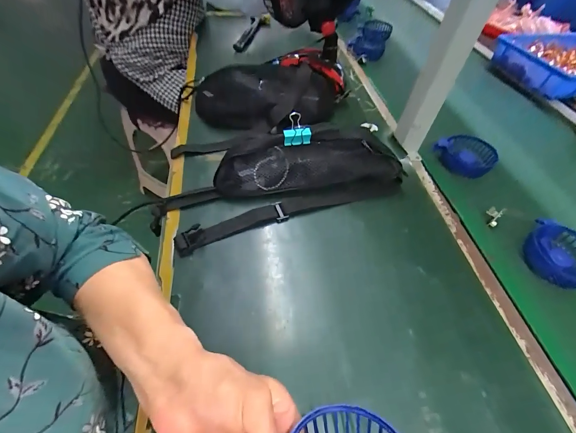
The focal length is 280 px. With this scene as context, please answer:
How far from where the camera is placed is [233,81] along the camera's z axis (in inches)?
20.70

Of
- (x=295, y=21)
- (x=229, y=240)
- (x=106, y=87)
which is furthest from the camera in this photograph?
(x=106, y=87)

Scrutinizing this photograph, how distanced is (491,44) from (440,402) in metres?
0.887

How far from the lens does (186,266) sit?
1.211ft

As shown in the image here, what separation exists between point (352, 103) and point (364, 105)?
24 millimetres

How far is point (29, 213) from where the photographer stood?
238 mm

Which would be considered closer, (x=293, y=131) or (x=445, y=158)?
(x=293, y=131)

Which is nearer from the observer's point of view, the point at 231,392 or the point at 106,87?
the point at 231,392

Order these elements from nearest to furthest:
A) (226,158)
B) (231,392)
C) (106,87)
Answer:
(231,392), (226,158), (106,87)

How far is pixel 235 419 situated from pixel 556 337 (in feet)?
1.739

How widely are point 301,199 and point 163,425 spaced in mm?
320

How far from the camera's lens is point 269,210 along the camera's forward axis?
16.89 inches

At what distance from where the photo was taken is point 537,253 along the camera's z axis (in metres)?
0.386

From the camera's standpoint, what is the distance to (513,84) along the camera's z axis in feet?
2.537

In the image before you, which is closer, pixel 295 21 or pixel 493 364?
pixel 493 364

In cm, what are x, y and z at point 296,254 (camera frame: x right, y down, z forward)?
(1.2, 5.2, 38.9)

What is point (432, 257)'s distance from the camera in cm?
38.7

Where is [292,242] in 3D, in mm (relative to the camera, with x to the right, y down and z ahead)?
(6, 37, 404)

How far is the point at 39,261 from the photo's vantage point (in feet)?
0.823

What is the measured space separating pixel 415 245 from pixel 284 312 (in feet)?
0.676

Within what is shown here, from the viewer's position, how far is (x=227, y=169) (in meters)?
0.433

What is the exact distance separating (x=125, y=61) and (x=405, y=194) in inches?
33.28

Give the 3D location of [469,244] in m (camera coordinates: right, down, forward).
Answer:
(0.260, 0.040, 0.407)
